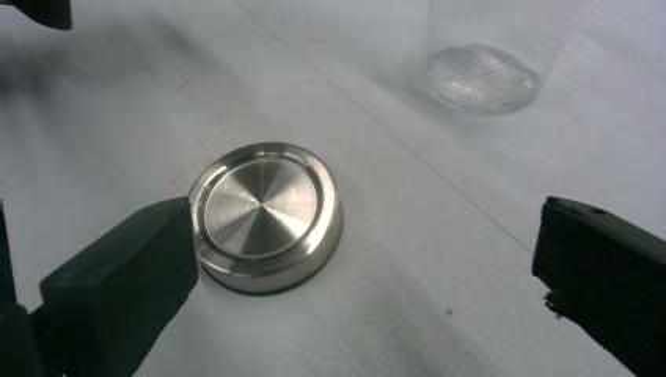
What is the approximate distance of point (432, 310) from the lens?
0.14m

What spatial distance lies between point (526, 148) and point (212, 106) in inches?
7.47

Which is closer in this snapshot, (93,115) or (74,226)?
(74,226)

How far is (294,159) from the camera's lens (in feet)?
0.55

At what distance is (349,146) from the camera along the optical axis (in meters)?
0.19

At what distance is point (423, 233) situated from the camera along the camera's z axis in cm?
16.1

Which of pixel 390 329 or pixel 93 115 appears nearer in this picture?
pixel 390 329

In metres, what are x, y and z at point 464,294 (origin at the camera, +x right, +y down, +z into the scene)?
(0.056, 0.045, 0.144)

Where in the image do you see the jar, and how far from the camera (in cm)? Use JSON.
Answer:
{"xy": [479, 74], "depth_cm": 22.1}

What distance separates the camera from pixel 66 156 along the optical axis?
20.5 centimetres

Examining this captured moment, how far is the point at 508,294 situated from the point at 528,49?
0.578 feet

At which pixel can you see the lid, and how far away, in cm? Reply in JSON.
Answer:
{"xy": [263, 215], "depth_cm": 15.2}

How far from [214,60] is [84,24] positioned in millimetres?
138

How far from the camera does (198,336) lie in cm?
14.2

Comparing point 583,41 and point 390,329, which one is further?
point 583,41

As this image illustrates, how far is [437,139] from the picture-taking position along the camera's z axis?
19.3cm

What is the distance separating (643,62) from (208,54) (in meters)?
0.29

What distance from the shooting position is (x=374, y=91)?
0.717ft

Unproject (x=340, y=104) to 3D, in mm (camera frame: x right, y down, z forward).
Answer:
(5, -52, 214)
